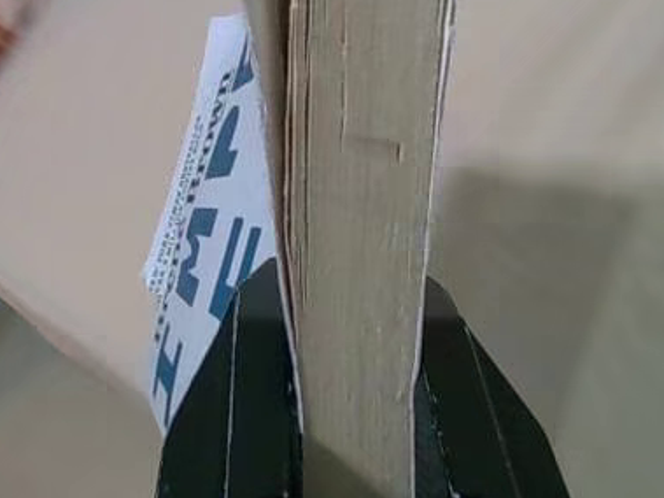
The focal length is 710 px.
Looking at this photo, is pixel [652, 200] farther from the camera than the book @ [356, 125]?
yes
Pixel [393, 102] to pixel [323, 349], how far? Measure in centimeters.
2.4 cm
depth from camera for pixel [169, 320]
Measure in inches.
7.2 in
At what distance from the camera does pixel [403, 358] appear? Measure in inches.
2.7 in
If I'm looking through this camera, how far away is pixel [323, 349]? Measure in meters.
0.068 m
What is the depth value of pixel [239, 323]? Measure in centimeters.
8.3 cm
